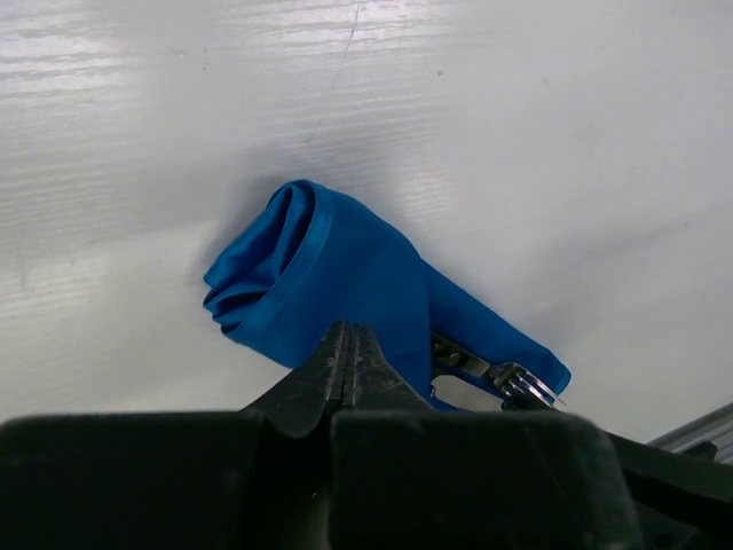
Can you tell me which is farther away, the surface at (x=625, y=218) or the surface at (x=95, y=108)? -> The surface at (x=625, y=218)
What's the camera's distance to the surface at (x=570, y=135)? [cm] -> Approximately 25.0cm
Tell me: the surface at (x=506, y=259) or the surface at (x=686, y=249), which is nearer the camera? -> The surface at (x=506, y=259)
Depth estimate for the surface at (x=387, y=224), please. [cm] -> Approximately 21.1cm
Distance between the surface at (x=570, y=135) and the surface at (x=207, y=384) please
[cm] -> Approximately 23.9cm
What's the range from the camera to the surface at (x=207, y=384)? [cm] -> Approximately 23.1cm
How long would a straight line from the surface at (x=95, y=108) to the surface at (x=686, y=249) be? [cm] -> Approximately 38.4cm
How distant is the surface at (x=625, y=218) from the surface at (x=387, y=224)? [cm] -> Approximately 18.4cm
